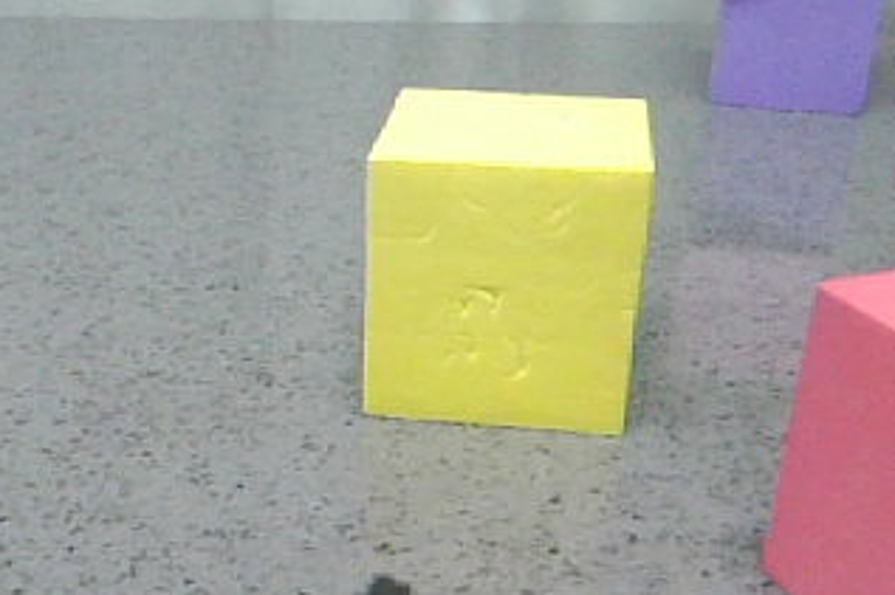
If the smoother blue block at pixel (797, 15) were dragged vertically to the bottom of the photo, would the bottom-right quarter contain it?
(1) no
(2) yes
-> (2)
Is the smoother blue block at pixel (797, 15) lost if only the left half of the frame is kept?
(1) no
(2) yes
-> (2)
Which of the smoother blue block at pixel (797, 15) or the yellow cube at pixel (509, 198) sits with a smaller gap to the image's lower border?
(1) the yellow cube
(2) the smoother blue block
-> (1)
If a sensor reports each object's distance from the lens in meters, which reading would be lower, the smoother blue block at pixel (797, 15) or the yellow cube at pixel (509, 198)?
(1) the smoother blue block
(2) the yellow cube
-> (2)
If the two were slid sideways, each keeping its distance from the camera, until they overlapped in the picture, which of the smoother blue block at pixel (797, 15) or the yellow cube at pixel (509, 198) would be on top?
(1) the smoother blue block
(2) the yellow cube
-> (2)
